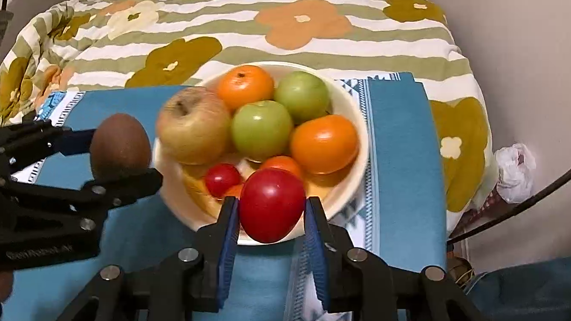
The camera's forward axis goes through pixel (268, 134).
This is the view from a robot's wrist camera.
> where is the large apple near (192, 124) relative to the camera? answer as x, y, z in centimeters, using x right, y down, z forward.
[-6.4, -1.3, 20.9]
